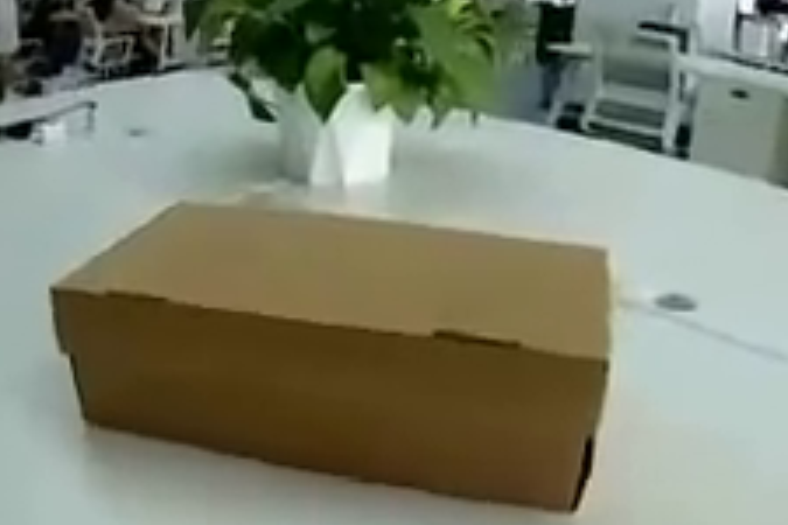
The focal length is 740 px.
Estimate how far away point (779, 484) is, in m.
0.402
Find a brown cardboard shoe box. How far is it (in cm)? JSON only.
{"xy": [390, 351], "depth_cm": 33.9}
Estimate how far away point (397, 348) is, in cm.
33.8
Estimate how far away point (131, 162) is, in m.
0.941
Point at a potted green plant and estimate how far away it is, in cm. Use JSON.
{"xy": [351, 43], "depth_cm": 74.5}
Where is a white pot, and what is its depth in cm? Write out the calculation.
Location: (351, 148)
Opposite edges: (283, 141), (391, 135)
Apparent size = √((391 - 283)² + (141 - 135)²) = 108 px
Real size ≈ 13.2 cm
Distance = focal length × real size / apparent size = 740 × 13.2 / 108 = 90.4 cm
